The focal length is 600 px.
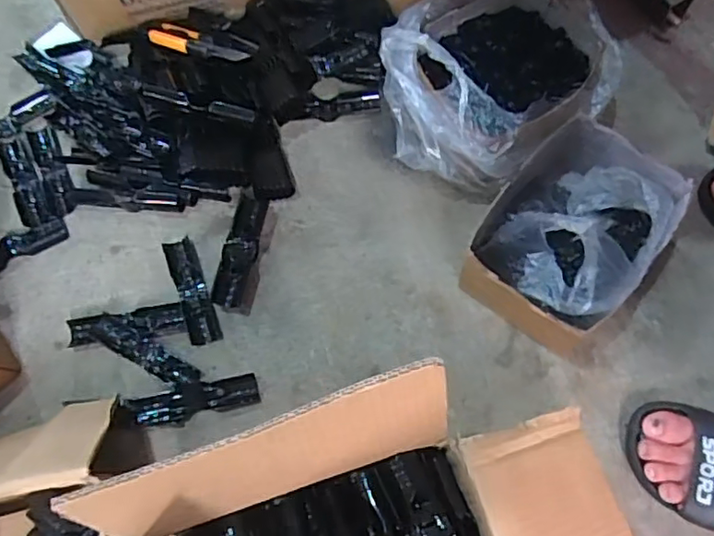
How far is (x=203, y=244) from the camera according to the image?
28.21 inches

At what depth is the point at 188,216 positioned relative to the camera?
2.348ft

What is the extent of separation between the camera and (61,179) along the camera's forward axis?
73.8 centimetres

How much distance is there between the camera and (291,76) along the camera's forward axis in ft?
2.309

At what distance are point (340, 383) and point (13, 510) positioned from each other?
34.1cm

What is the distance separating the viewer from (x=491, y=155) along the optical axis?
0.619 meters

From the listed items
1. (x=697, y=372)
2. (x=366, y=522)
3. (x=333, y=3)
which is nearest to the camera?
(x=366, y=522)

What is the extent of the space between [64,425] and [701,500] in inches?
24.22

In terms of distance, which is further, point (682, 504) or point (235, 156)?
point (235, 156)

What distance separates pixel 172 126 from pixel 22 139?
8.49 inches

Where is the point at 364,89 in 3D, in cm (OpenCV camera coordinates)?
(0.9, -22.1, 74.6)

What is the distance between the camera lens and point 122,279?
69.7cm

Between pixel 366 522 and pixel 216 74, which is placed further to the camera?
pixel 216 74

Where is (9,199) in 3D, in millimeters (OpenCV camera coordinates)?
(-428, -84, 736)

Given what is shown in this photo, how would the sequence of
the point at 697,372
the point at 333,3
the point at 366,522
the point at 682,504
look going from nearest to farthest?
the point at 366,522 → the point at 682,504 → the point at 697,372 → the point at 333,3

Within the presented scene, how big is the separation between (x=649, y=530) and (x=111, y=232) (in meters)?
0.666

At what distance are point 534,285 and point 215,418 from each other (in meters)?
0.361

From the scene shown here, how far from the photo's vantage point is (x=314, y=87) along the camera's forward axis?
2.445 ft

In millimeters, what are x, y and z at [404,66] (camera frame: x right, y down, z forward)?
(52, -217, 653)

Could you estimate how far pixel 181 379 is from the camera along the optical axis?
2.109 feet

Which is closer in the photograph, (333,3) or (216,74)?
(216,74)

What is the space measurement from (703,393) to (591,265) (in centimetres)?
22.2

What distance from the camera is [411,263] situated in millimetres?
688
